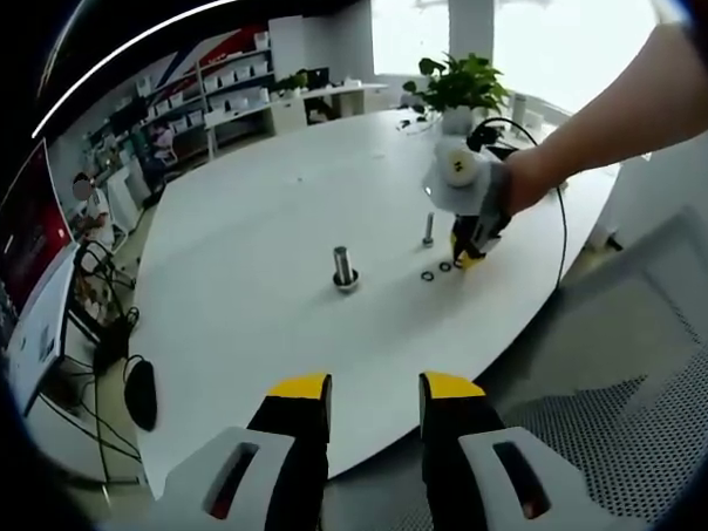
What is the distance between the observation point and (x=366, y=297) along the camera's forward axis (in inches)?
13.36

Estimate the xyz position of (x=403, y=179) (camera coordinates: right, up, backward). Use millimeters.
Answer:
(119, 208, -570)

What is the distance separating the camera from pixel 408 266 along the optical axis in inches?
14.59

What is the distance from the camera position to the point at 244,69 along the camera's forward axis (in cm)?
337.5

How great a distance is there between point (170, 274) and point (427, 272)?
1.641 ft

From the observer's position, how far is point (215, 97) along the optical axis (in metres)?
3.487

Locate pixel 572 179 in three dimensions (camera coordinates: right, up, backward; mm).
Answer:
(754, 302, -573)

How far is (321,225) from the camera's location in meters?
0.464

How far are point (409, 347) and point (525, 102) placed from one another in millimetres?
1234

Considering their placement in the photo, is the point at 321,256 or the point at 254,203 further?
the point at 254,203

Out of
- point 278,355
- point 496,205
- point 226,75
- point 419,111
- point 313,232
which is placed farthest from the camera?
point 226,75

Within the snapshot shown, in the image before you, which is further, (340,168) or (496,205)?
(340,168)

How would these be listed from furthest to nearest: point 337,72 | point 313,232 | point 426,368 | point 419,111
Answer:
point 337,72
point 419,111
point 313,232
point 426,368

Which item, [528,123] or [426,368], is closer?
[426,368]

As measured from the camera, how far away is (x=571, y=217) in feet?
1.402

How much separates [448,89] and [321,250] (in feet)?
2.695

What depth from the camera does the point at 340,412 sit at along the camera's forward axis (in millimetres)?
234

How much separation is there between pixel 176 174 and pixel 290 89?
2390mm

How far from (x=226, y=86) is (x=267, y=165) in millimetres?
4720

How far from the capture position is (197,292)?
0.377m

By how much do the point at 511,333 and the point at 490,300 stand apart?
0.191 feet

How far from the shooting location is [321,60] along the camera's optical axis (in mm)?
3849

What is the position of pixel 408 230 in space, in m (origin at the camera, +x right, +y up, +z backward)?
(0.097, 0.063, -0.431)
